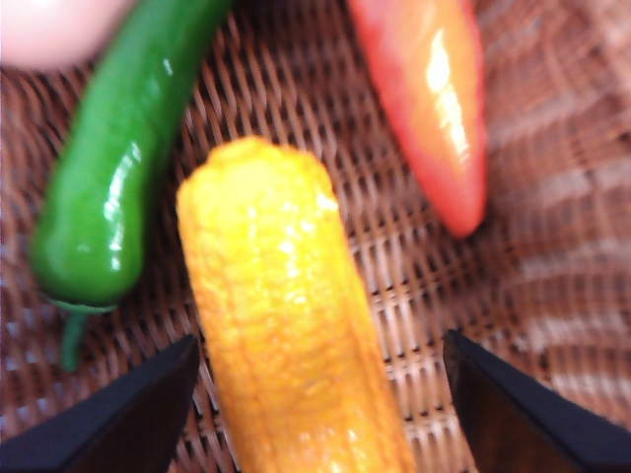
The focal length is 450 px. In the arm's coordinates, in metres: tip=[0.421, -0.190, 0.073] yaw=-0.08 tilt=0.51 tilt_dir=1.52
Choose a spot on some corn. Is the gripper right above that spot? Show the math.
Corn: at (291, 325)
Going straight down, the gripper lands at: (326, 344)
Error right in the image ≈ -0.009 m
Error up in the image ≈ 0.006 m
Image right, in the arm's axes = (cos(yaw), sin(yaw)) = (cos(-0.08), sin(-0.08)) = (0.997, -0.080)
Image up, in the arm's axes = (-sin(yaw), cos(yaw)) = (0.080, 0.997)
Move = error right × image right + error up × image up = -0.009 × (0.997, -0.080) + 0.006 × (0.080, 0.997) = (-0.008, 0.007) m
Goal = tip + move = (0.421, -0.190) + (-0.008, 0.007) = (0.413, -0.183) m
Distance to move = √((-0.008)² + 0.007²) = 0.011 m
Lined up (within 0.02 m)? 0.011 < 0.02, so yes
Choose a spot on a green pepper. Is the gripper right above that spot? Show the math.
Green pepper: at (118, 177)
Going straight down, the gripper lands at: (326, 344)
Error right in the image ≈ -0.059 m
Error up in the image ≈ 0.048 m
Image right, in the arm's axes = (cos(yaw), sin(yaw)) = (cos(-0.08), sin(-0.08)) = (0.997, -0.080)
Image up, in the arm's axes = (-sin(yaw), cos(yaw)) = (0.080, 0.997)
Move = error right × image right + error up × image up = -0.059 × (0.997, -0.080) + 0.048 × (0.080, 0.997) = (-0.055, 0.053) m
Goal = tip + move = (0.421, -0.190) + (-0.055, 0.053) = (0.366, -0.137) m
Distance to move = √((-0.055)² + 0.053²) = 0.076 m
Lined up (within 0.02 m)? 0.076 ≥ 0.02, so no
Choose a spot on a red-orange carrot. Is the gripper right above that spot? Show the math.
Red-orange carrot: at (429, 99)
Going straight down, the gripper lands at: (326, 344)
Error right in the image ≈ 0.031 m
Error up in the image ≈ 0.072 m
Image right, in the arm's axes = (cos(yaw), sin(yaw)) = (cos(-0.08), sin(-0.08)) = (0.997, -0.080)
Image up, in the arm's axes = (-sin(yaw), cos(yaw)) = (0.080, 0.997)
Move = error right × image right + error up × image up = 0.031 × (0.997, -0.080) + 0.072 × (0.080, 0.997) = (0.037, 0.069) m
Goal = tip + move = (0.421, -0.190) + (0.037, 0.069) = (0.458, -0.121) m
Distance to move = √(0.037² + 0.069²) = 0.078 m
Lined up (within 0.02 m)? 0.078 ≥ 0.02, so no
